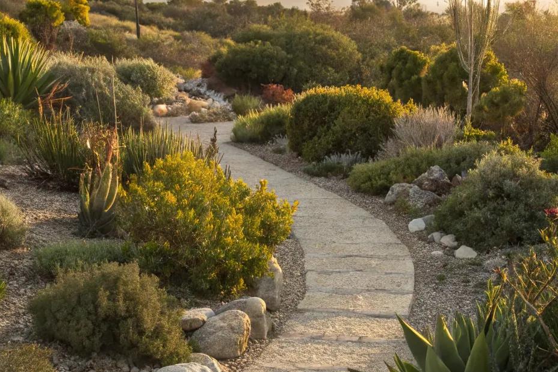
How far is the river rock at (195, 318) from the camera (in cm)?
562.9
